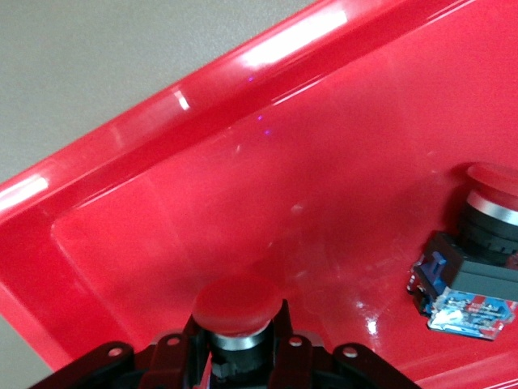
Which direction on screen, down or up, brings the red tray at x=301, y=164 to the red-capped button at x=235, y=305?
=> down
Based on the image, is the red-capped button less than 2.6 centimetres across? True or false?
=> false
